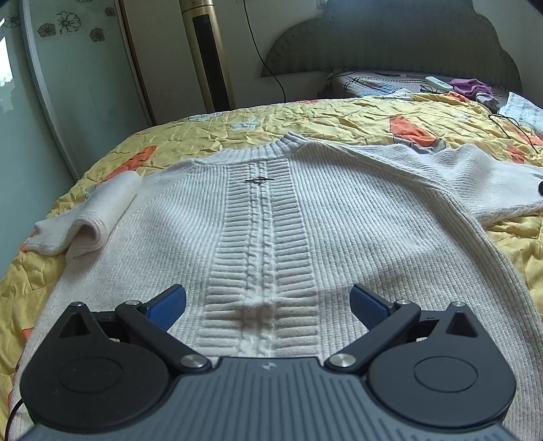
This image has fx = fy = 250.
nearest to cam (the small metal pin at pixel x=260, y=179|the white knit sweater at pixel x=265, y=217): The white knit sweater
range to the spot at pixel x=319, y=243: 233 millimetres
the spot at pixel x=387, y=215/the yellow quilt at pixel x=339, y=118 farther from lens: The yellow quilt at pixel x=339, y=118
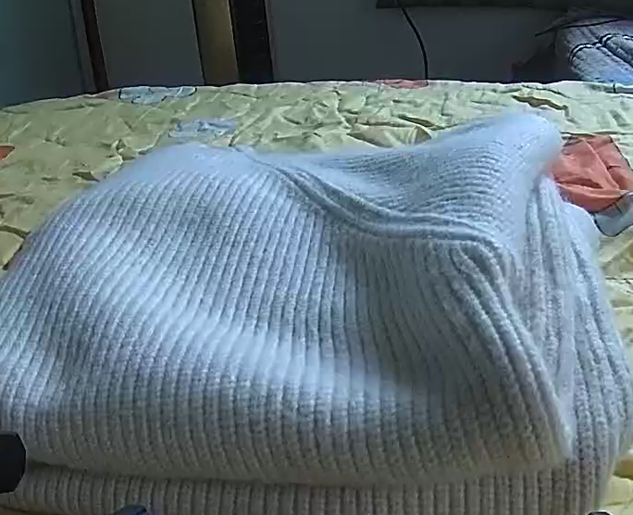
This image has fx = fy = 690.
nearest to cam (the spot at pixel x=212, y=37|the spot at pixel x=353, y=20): The spot at pixel x=212, y=37
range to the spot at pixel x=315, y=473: 188 millimetres
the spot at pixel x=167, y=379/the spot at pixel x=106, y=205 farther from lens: The spot at pixel x=106, y=205
